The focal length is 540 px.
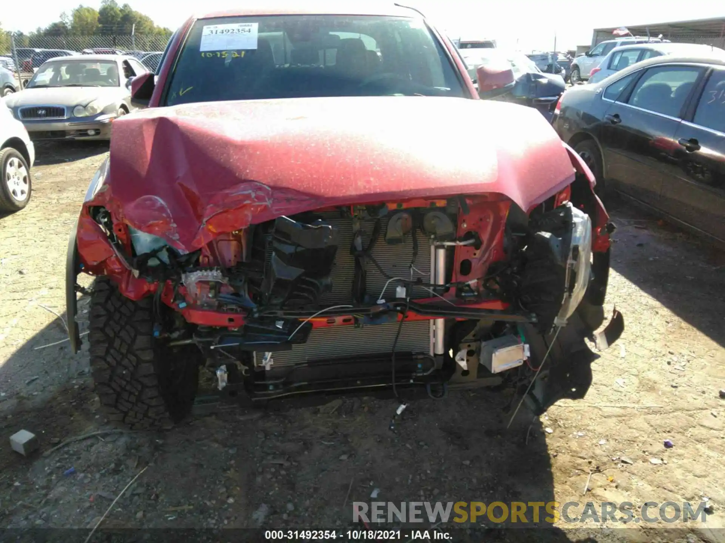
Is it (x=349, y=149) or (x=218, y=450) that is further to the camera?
(x=218, y=450)

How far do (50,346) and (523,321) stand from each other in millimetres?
2987

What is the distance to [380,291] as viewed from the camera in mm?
2324

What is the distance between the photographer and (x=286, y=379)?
2441 millimetres

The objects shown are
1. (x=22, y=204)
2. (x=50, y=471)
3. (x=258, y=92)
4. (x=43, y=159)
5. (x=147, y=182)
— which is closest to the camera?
(x=147, y=182)

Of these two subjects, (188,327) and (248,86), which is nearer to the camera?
(188,327)

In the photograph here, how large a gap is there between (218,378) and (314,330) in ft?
1.57

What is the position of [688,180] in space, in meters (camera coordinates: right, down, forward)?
(2.67, -0.75, 4.44)

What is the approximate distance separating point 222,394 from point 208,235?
847 millimetres

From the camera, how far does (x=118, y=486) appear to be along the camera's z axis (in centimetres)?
245

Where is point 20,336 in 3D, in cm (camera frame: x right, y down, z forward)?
(-230, 44, 365)

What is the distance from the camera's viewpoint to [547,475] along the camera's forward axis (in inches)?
99.7

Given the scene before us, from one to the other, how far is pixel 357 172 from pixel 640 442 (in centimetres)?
199

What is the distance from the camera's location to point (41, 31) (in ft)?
162

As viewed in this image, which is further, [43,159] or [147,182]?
[43,159]

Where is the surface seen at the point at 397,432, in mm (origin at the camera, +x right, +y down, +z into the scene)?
(182, 832, 2801)

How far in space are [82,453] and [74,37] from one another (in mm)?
23538

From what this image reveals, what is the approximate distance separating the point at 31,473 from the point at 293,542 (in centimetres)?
130

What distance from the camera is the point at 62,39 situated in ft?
69.9

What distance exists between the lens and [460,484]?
2.47 metres

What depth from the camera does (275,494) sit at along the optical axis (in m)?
2.42

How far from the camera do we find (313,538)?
2.23 meters

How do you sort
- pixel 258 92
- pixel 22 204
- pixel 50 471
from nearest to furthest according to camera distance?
pixel 50 471, pixel 258 92, pixel 22 204
